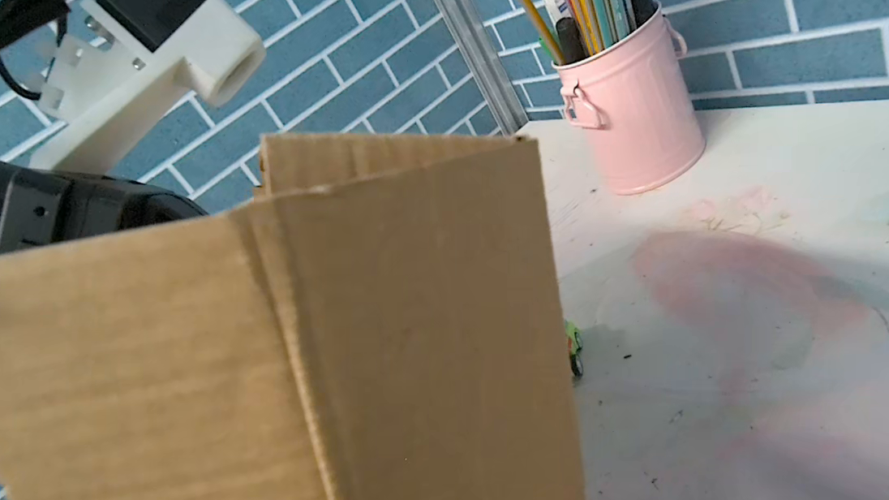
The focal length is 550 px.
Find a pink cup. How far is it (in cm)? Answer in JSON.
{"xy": [624, 88], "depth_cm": 42.9}
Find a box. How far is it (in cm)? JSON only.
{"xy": [262, 396], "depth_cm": 8.4}
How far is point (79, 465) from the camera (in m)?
0.087
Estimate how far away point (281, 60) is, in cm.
67.4
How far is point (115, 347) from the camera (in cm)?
8.2
